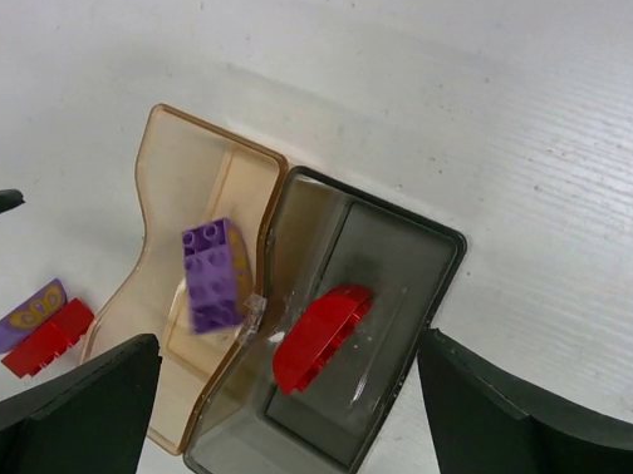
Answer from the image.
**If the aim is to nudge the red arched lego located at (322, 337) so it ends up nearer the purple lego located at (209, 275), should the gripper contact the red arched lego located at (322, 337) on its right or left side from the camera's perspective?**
right

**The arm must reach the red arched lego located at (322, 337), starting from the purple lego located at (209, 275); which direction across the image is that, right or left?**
right

